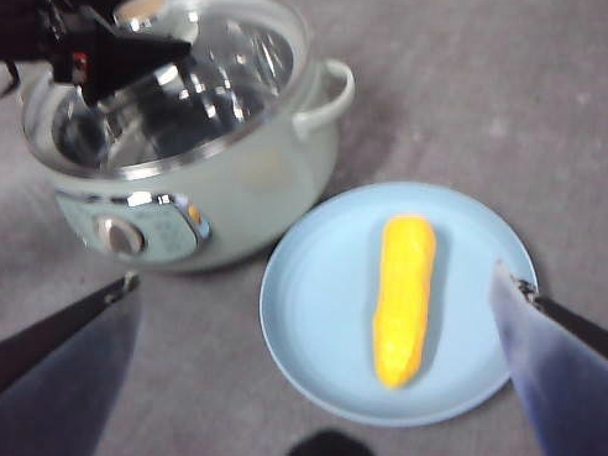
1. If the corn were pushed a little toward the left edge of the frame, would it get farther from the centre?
no
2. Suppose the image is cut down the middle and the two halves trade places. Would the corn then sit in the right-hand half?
no
